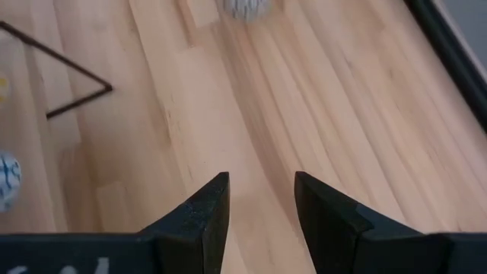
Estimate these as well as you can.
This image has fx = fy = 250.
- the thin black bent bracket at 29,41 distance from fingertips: 0.307m
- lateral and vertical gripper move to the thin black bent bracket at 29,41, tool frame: 0.237m to the left, then 0.062m up
